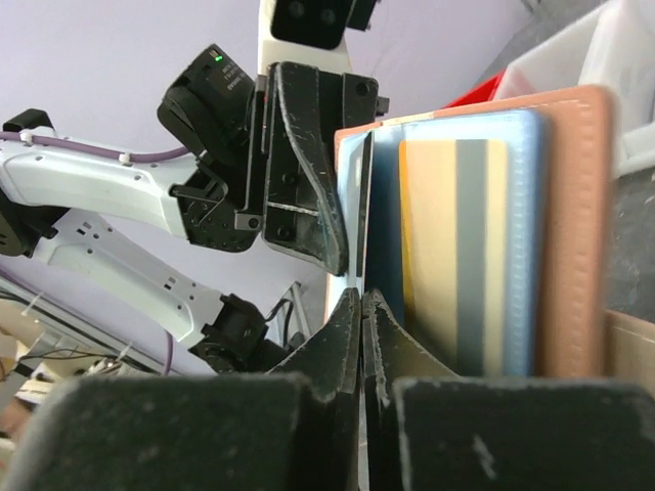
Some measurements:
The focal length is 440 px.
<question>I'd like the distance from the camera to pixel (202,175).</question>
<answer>The distance from the camera to pixel (202,175) is 36.8 cm.</answer>
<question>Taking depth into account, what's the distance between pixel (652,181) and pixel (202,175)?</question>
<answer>Going straight from pixel (652,181) to pixel (202,175) covers 35.3 cm.</answer>
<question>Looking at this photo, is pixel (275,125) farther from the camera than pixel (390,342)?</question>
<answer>yes</answer>
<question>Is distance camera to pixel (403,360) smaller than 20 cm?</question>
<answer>yes</answer>
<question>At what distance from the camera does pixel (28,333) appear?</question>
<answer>In this image, the depth of pixel (28,333) is roughly 81.5 cm.</answer>
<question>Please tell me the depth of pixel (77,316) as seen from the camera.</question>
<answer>The distance from the camera to pixel (77,316) comes out to 83.1 cm.</answer>
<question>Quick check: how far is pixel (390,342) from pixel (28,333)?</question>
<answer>The 3D distance between pixel (390,342) and pixel (28,333) comes to 90.6 cm.</answer>
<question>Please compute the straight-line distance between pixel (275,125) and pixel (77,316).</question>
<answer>A string stretched from pixel (275,125) to pixel (77,316) would measure 74.7 cm.</answer>
